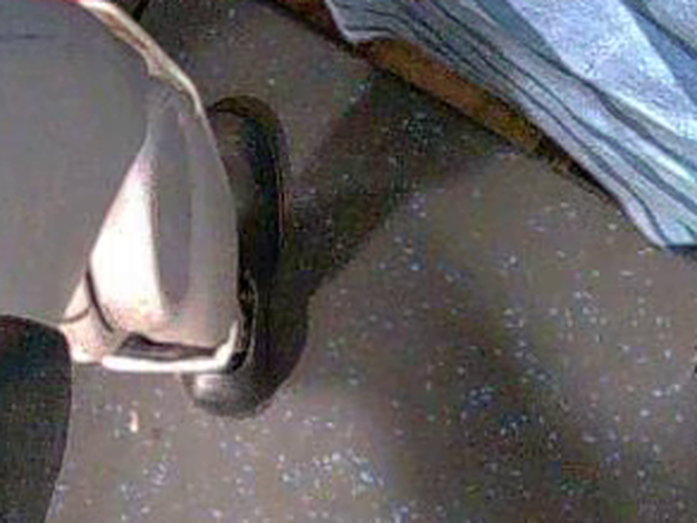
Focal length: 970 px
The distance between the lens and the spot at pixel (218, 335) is 0.39 meters.
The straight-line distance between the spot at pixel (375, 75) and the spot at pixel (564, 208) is 0.14 meters.
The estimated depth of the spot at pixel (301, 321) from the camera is 0.62 meters.
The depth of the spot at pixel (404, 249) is 0.62 meters.
